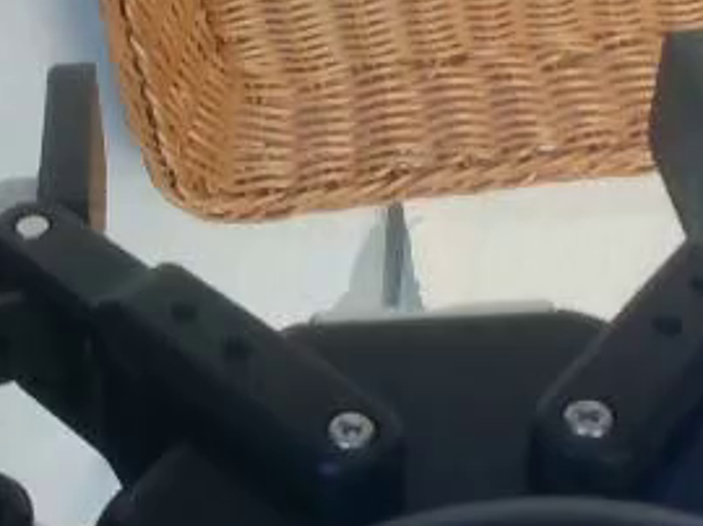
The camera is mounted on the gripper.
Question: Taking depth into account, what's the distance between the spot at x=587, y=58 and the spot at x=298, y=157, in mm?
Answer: 122

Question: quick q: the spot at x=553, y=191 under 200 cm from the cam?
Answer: Yep

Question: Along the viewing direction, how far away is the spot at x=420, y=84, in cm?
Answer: 65.1

